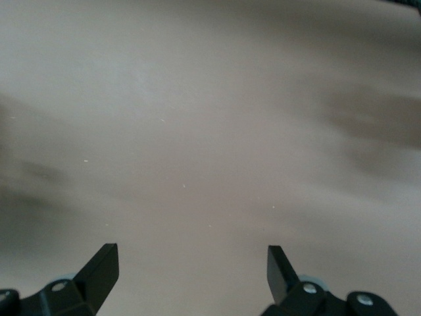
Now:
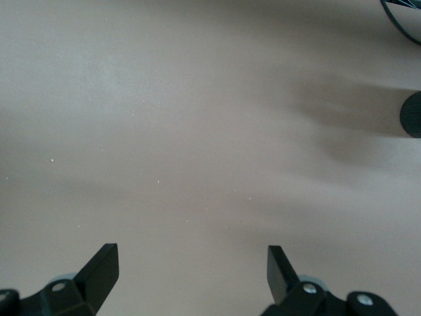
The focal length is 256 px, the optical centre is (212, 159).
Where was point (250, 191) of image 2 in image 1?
[274, 199]
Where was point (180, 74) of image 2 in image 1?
[209, 82]
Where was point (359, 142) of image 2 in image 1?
[389, 154]
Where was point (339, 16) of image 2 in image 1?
[371, 26]
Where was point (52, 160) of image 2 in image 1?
[85, 161]
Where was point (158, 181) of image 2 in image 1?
[184, 185]
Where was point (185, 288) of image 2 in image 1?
[205, 291]
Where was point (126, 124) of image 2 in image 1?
[156, 129]
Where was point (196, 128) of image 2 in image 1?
[223, 135]
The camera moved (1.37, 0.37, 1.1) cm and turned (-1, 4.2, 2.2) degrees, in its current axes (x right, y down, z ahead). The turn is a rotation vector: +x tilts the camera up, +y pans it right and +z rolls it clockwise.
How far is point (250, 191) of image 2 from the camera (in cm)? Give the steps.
Same point in image 1: (274, 199)
Lens distortion: small
Corrected for the turn = (274, 199) rotated by (1, -4.2, -2.2) degrees = (256, 192)
Parallax in x = 256 - 250 = 6 px, too small to triangulate
Depth by eye ≈ 52.7 cm
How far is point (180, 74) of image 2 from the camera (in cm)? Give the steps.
Same point in image 1: (209, 82)
Lens distortion: small
Corrected for the turn = (209, 82) rotated by (1, -4.2, -2.2) degrees = (187, 77)
Parallax in x = 187 - 180 = 7 px, too small to triangulate
Depth by eye ≈ 50.2 cm
